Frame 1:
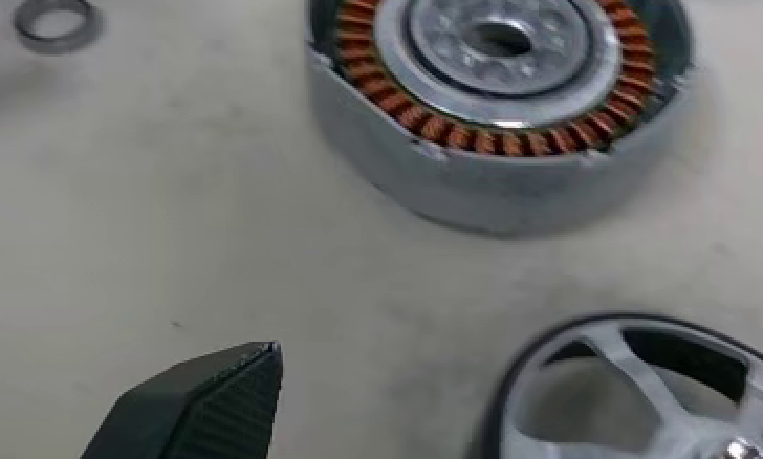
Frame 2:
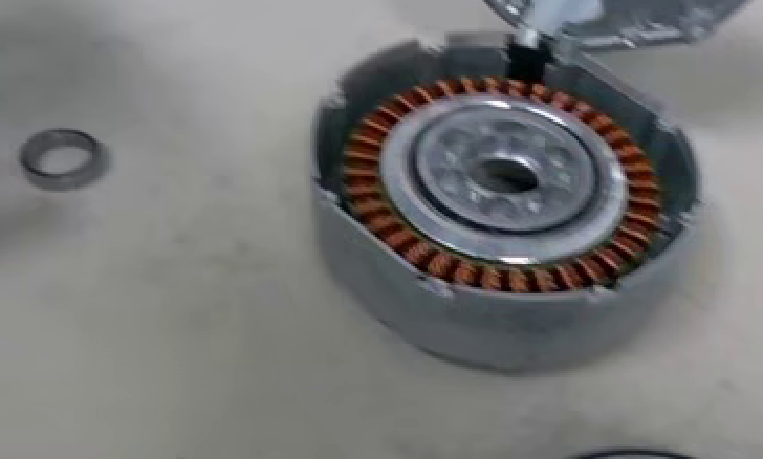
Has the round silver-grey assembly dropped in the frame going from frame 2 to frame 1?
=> No
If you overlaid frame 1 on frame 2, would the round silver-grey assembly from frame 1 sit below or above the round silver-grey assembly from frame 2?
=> Above
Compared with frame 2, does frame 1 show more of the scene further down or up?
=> Down
